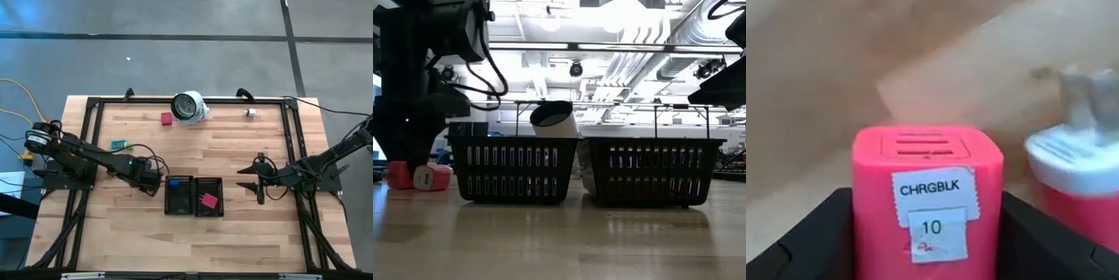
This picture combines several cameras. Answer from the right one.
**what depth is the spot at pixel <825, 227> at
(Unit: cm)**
7.8 centimetres

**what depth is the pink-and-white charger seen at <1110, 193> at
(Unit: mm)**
101 millimetres

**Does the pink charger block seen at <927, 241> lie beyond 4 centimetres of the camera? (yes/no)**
Yes

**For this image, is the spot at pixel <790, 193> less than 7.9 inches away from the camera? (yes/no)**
Yes

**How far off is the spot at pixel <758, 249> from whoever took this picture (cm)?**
12.3 centimetres

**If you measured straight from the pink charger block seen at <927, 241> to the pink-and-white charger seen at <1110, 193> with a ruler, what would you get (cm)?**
4.4 centimetres

